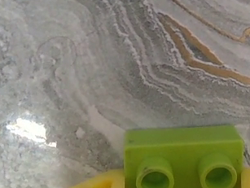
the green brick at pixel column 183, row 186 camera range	8.7 cm
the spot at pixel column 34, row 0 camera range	8.1 cm
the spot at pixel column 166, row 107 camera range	8.9 cm
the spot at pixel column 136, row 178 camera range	8.7 cm
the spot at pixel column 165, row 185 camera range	8.4 cm
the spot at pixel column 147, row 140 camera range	8.7 cm
